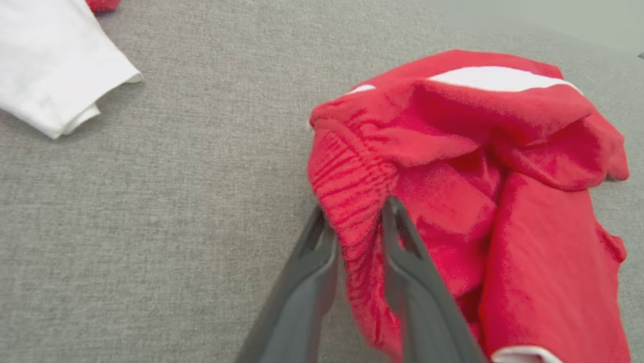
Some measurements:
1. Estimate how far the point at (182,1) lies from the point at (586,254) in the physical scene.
28.8 cm
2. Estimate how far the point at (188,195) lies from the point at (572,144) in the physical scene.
21.2 cm
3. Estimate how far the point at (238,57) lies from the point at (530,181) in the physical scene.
18.7 cm
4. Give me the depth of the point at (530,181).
18.1 cm
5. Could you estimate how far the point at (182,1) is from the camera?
24.9 cm
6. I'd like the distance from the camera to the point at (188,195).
17.0 cm
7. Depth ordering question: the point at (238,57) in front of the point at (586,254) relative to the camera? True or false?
false
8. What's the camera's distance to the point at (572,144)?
19.6 cm
